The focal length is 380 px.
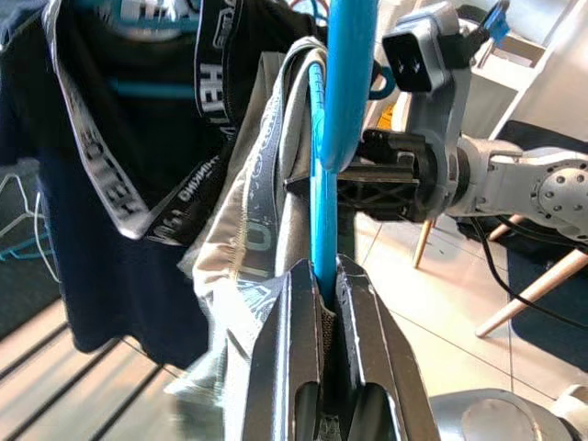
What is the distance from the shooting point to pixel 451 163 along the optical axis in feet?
0.787

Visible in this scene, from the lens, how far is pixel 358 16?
0.211ft

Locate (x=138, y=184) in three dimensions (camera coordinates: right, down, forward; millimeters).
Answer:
(-168, -32, 402)

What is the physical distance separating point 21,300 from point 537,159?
107.6 cm

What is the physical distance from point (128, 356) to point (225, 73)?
2.566 ft

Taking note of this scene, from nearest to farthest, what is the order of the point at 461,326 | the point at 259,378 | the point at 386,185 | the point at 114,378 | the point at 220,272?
the point at 259,378 < the point at 220,272 < the point at 386,185 < the point at 114,378 < the point at 461,326

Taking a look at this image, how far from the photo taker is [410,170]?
21.5cm

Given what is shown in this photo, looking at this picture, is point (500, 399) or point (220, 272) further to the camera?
point (500, 399)

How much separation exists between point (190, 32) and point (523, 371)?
125.0cm

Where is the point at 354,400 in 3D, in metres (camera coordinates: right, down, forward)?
(0.011, 0.034, 0.067)

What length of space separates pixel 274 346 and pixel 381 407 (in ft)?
0.071

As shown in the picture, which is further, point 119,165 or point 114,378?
point 114,378

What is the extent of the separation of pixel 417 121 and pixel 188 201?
25.5 cm

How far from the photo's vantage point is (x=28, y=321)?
86.6 centimetres

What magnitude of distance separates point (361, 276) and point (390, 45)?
0.623ft

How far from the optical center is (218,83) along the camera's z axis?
323 millimetres

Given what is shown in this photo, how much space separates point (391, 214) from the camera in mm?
230

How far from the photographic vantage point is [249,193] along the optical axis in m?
0.164

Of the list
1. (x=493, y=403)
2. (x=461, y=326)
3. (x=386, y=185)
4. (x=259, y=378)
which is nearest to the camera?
(x=259, y=378)

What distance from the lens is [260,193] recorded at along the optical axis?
16.3cm

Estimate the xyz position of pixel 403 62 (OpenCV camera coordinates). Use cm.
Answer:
(6.8, -9.3, 22.7)

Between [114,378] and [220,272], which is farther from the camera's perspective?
[114,378]

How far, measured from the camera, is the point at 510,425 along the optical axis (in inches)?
10.91
